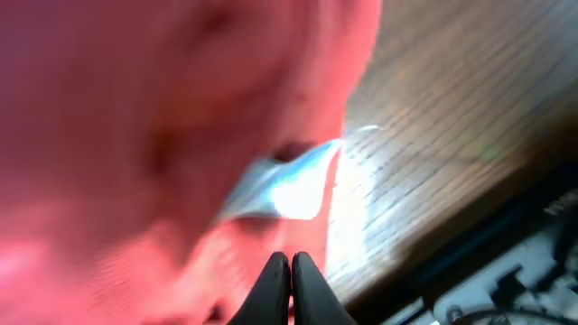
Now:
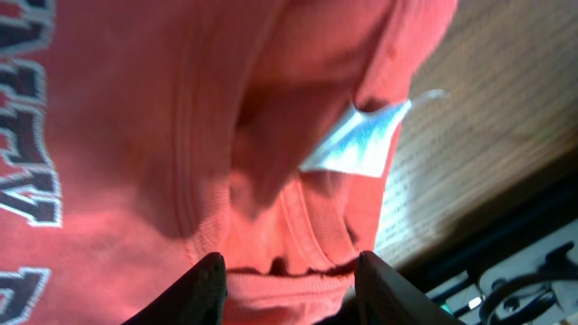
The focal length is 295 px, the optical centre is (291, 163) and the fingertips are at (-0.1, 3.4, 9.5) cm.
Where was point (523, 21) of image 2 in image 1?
[459, 45]
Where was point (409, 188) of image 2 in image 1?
[360, 216]
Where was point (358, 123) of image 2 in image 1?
[276, 171]
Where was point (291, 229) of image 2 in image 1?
[223, 276]
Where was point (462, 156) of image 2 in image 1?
[412, 181]
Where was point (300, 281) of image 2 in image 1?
out of view
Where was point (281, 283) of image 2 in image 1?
out of view
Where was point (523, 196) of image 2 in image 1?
[475, 217]
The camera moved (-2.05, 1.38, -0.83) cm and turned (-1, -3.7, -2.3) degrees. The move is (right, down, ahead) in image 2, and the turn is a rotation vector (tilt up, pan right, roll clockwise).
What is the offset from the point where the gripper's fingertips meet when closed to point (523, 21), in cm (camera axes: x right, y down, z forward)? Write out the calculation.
In image 1: (459, 45)
Lens distortion: small
With the camera's turn undone = (459, 45) rotated by (1, 3.7, 2.3) degrees = (492, 42)
Shift in x = 492 − 523 = -31 px
Pixels from centre = 492 − 291 = 201 px
Depth = (focal length × move right − pixels from centre × move ahead) / shift = (295 × (-2.05) − 201 × (-0.83)) / (-31) = (-604.75 − (-166.83)) / (-31) = -437.92 / (-31) = 14.1 cm
Right of the camera ≈ 11.3 cm
Down from the camera ≈ -6.9 cm
Offset = (right, down, depth) − fingertips = (11.3, -6.9, 14.1) − (-0.1, 3.4, 9.5) = (11.4, -10.3, 4.6) cm
Between the fingers? no
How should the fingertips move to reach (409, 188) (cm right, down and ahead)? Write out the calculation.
In image 1: (360, 216)
Lens distortion: small
With the camera's turn undone = (360, 216) rotated by (1, 3.7, 2.3) degrees = (378, 215)
Shift in x = 378 − 409 = -31 px
Pixels from centre = 378 − 291 = 87 px
Depth = (focal length × move right − pixels from centre × move ahead) / shift = (295 × (-2.05) − 87 × (-0.83)) / (-31) = (-604.75 − (-72.21)) / (-31) = -532.54 / (-31) = 17.2 cm
Right of the camera = (x − centre x) × depth / focal length = (409 − 291) × 17.2 / 295 = 6.9 cm
Down from the camera = (y − centre y) × depth / focal length = (188 − 163) × 17.2 / 295 = 1.5 cm
Offset = (right, down, depth) − fingertips = (6.9, 1.5, 17.2) − (-0.1, 3.4, 9.5) = (7.0, -1.9, 7.7) cm
Between the fingers? no
